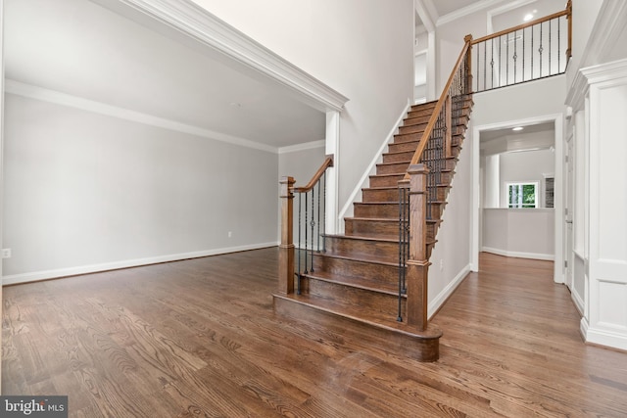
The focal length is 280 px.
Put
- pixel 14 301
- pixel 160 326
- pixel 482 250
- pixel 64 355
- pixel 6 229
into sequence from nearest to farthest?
1. pixel 64 355
2. pixel 160 326
3. pixel 14 301
4. pixel 6 229
5. pixel 482 250

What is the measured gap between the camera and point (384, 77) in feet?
14.7

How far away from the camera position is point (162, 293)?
3.37m

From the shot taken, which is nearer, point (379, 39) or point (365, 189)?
point (365, 189)

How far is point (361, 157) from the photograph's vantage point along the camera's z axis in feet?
12.6

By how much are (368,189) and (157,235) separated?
388 centimetres

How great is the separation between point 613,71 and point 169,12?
10.3 feet

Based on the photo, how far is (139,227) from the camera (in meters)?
4.87

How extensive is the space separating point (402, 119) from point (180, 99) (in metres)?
3.57

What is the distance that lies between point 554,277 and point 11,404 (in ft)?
18.2

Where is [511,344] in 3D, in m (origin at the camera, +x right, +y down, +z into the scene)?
(1.51, 1.03, 2.16)

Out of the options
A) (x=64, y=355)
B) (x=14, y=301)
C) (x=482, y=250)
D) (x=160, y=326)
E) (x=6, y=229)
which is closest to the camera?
(x=64, y=355)

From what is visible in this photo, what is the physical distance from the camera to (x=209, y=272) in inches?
173

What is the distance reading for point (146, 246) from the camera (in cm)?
495

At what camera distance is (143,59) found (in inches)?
123

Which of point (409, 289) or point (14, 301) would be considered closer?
point (409, 289)

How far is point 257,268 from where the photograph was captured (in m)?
4.68

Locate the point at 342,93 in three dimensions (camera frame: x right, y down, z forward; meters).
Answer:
(0.36, -1.44, 3.54)

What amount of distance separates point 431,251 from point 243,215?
4.97 metres

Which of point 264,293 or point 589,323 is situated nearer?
point 589,323

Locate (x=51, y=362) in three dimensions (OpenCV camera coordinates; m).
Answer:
(-1.75, 1.03, 1.89)

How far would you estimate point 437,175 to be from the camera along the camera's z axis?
9.89 feet

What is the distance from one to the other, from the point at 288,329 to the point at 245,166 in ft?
16.2
